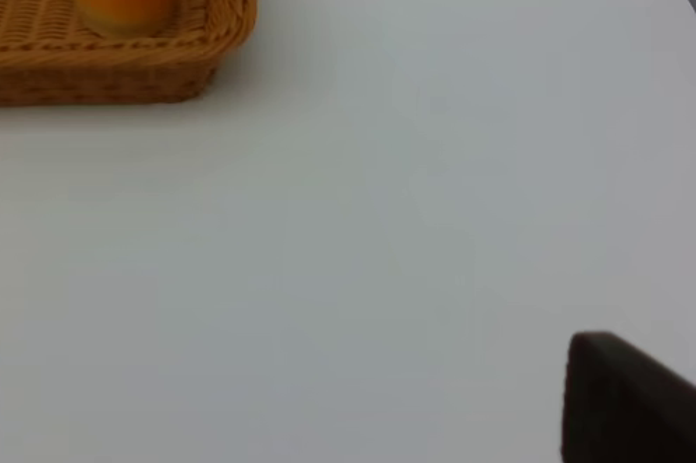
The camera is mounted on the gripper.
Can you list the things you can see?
Woven basket, rounded orange-brown item, pale surface, dark gripper-like shape

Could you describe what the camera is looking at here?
The view is mostly a plain, pale grey-white surface. A woven tan basket with a rounded orange-brown item in it is partly visible at the top left. A dark, blurry shape, probably part of the gripper, pokes in at the bottom right.

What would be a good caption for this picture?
A woven basket sits at the corner of a mostly bare, pale surface.

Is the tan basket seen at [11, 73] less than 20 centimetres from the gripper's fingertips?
No.

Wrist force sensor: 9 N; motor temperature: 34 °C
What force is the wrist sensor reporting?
9 N

